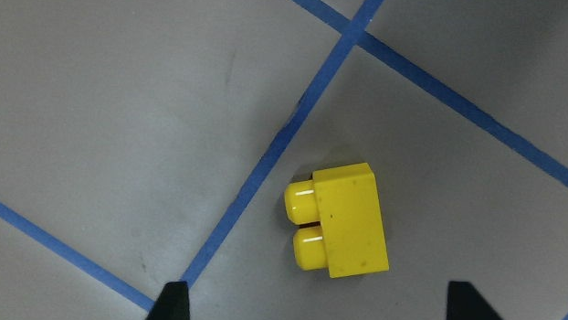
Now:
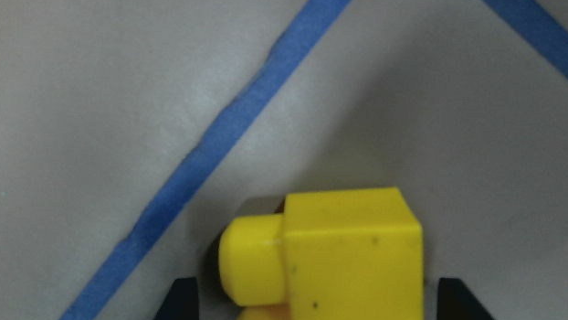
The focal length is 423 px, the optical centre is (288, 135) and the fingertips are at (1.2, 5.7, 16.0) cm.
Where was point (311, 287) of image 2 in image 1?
[329, 207]
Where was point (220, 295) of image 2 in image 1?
[283, 229]
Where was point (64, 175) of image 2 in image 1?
[201, 172]
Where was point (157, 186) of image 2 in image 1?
[248, 174]
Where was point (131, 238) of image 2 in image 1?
[235, 202]
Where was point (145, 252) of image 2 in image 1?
[243, 210]
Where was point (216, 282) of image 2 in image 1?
[283, 218]
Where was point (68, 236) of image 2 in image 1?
[203, 204]
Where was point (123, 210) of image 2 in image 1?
[231, 188]
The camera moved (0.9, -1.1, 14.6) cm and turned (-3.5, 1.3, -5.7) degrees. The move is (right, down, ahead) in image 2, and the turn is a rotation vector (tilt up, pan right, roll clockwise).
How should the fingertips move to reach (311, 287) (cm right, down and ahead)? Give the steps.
Match in image 1: (329, 207)
Lens distortion: small
Corrected for the turn = (329, 207) rotated by (3.5, -1.3, 5.7) degrees = (313, 184)
Shift in y = 184 - 287 = -103 px
Pixels from centre = 184 - 135 = 49 px
Depth = (focal length * move down - pixels from centre * move ahead) / shift = (423 * (-1.1) - 49 * 14.6) / (-103) = (-465.3 - 715.4) / (-103) = -1180.7 / (-103) = 11.5 cm
Right of the camera = (x - centre x) * depth / focal length = (311 - 288) * 11.5 / 423 = 0.6 cm
Down from the camera = (y - centre y) * depth / focal length = (287 - 135) * 11.5 / 423 = 4.1 cm
From the fingertips = (right, down, depth) - fingertips = (0.6, 4.1, 11.5) - (1.2, 5.7, 16.0) = (-0.6, -1.6, -4.5) cm
Would the fingertips close on that exact spot? no
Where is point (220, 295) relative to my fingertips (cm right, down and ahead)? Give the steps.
Match in image 1: (283, 229)
Lens distortion: small
Corrected for the turn = (283, 229) rotated by (3.5, -1.3, 5.7) degrees = (266, 201)
Shift in y = 201 - 295 = -94 px
Pixels from centre = 201 - 135 = 66 px
Depth = (focal length * move down - pixels from centre * move ahead) / shift = (423 * (-1.1) - 66 * 14.6) / (-94) = (-465.3 - 963.6) / (-94) = -1428.9 / (-94) = 15.2 cm
Right of the camera = (x - centre x) * depth / focal length = (220 - 288) * 15.2 / 423 = -2.4 cm
Down from the camera = (y - centre y) * depth / focal length = (295 - 135) * 15.2 / 423 = 5.7 cm
From the fingertips = (right, down, depth) - fingertips = (-2.4, 5.7, 15.2) - (1.2, 5.7, 16.0) = (-3.6, 0.0, -0.8) cm
Would the fingertips close on that exact spot? maybe
